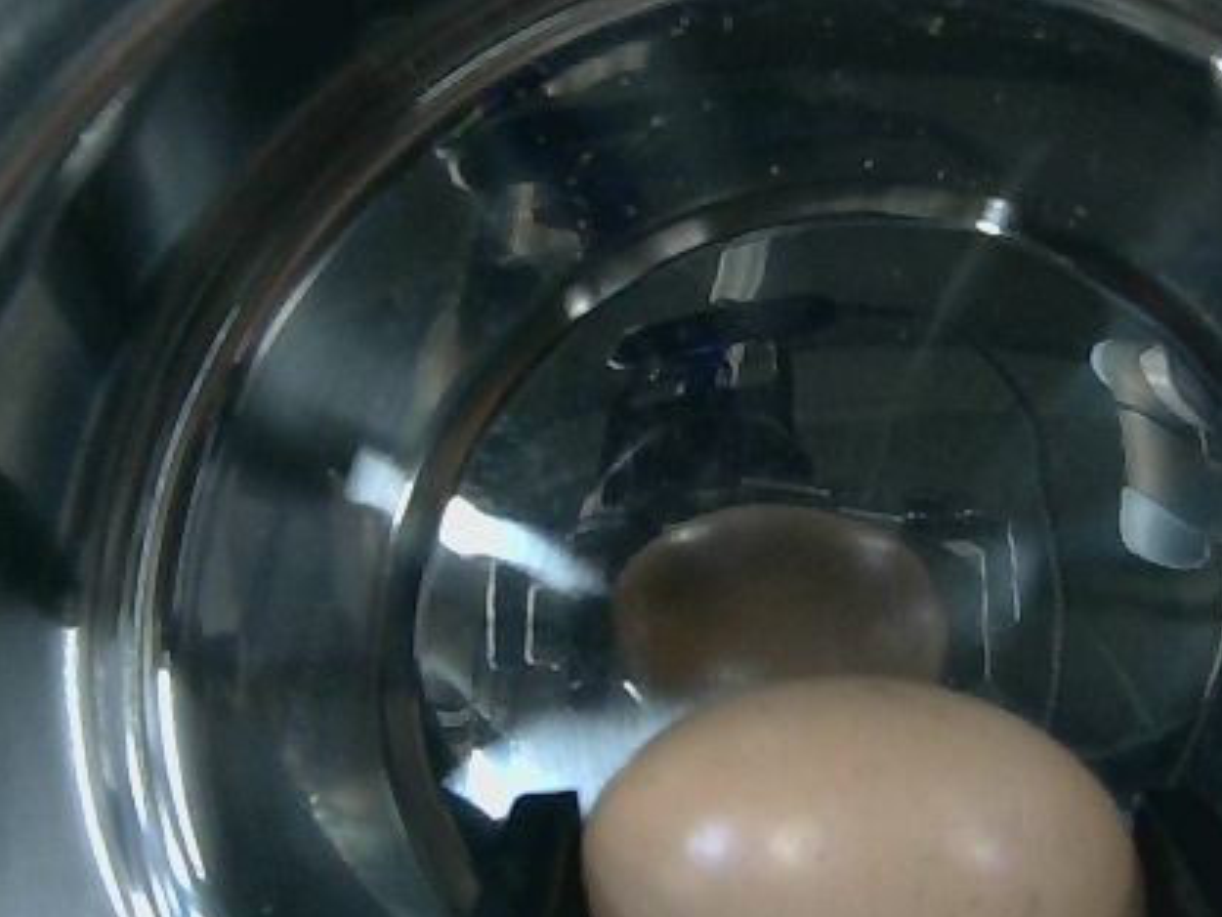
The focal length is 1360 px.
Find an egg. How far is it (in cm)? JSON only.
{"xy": [854, 874], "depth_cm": 12.2}
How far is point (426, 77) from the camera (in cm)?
15.3
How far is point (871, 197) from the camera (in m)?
0.176
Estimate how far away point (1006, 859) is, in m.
0.125
